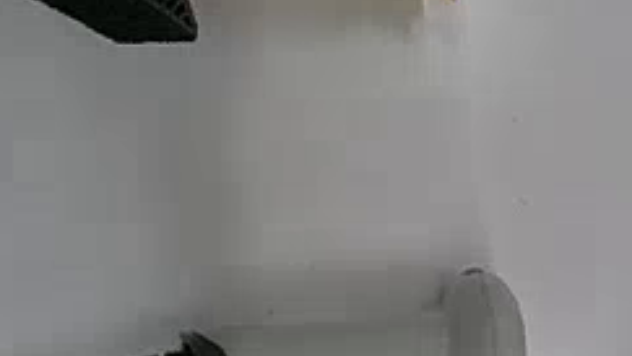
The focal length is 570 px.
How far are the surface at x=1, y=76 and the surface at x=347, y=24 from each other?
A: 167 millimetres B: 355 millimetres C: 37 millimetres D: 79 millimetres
A: 167 millimetres
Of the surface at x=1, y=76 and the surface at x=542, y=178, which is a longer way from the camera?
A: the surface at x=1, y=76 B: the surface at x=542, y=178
B: the surface at x=542, y=178
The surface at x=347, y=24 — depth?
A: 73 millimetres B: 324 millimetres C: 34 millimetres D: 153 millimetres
B: 324 millimetres
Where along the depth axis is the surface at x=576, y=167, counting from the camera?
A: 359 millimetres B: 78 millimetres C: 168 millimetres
A: 359 millimetres
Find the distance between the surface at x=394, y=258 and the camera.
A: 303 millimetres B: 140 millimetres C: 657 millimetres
A: 303 millimetres
